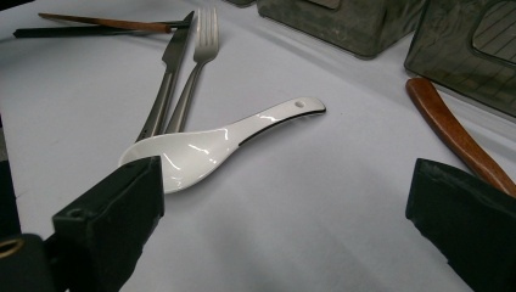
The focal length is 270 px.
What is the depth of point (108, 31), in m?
0.304
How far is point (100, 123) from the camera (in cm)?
20.6
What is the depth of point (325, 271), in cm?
11.9
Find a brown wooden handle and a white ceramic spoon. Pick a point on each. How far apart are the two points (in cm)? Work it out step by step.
Brown wooden handle: at (425, 96), depth ≈ 17.4 cm
White ceramic spoon: at (194, 151), depth ≈ 15.9 cm
Offset in the image plane ≈ 15.3 cm
Depth offset = 17.4 - 15.9 = 1.5 cm
Distance = √(offset in the image plane² + depth offset²) = √(15.3² + 1.5²) = 15.4 cm
